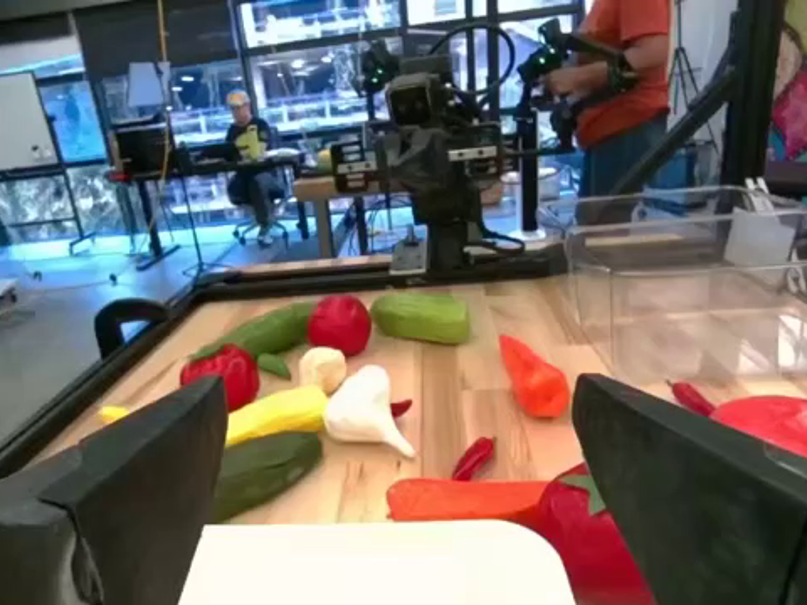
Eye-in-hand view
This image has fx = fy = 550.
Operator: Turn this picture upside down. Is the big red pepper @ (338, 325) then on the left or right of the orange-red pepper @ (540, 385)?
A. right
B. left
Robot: A.
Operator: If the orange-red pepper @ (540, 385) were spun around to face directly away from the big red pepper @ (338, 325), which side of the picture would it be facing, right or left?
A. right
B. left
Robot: A.
